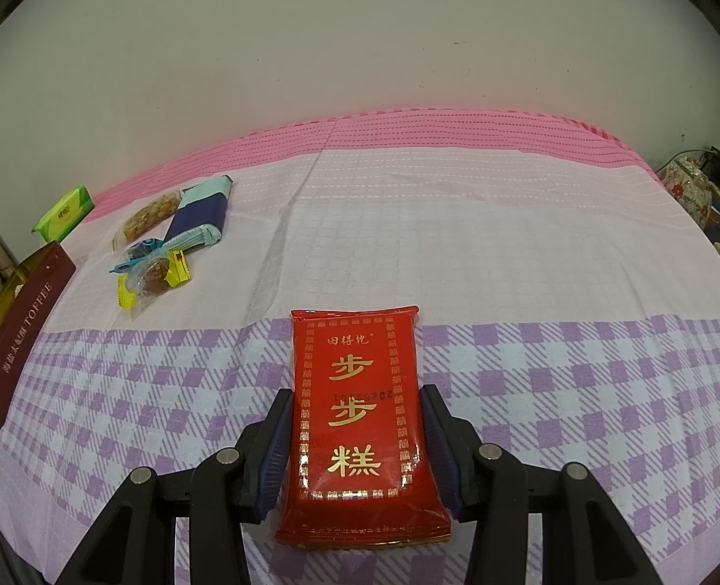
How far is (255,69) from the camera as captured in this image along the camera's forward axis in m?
0.361

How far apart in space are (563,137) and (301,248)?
402 mm

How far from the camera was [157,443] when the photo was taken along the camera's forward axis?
0.116 metres

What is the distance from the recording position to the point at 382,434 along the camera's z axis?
0.325 feet

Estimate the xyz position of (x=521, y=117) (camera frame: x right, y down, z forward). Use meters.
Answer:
(0.240, -0.268, 0.361)

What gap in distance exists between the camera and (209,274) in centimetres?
19.9

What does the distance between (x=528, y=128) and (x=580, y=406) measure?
0.392 m

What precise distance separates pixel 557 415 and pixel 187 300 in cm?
22.2

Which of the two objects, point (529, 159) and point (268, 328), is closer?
point (268, 328)

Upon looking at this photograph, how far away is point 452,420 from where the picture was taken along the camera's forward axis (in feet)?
0.290

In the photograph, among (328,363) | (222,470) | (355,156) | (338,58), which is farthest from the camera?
(338,58)

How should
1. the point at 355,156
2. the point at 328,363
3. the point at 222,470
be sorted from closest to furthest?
the point at 222,470, the point at 328,363, the point at 355,156

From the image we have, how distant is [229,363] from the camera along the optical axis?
145 millimetres

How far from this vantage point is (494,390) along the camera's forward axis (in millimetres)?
119

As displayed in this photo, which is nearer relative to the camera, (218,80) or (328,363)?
(328,363)

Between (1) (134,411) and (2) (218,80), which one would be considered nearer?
(1) (134,411)

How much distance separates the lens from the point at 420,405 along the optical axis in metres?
0.106

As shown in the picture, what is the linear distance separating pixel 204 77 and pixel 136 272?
1.259 feet

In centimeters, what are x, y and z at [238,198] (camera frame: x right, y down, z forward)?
(-11.8, -9.4, 27.5)

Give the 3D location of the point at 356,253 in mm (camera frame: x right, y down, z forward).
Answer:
(-2, -24, 190)

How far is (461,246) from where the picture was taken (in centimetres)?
18.5

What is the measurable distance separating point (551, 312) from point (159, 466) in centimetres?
21.7

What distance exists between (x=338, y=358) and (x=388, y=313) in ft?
0.103
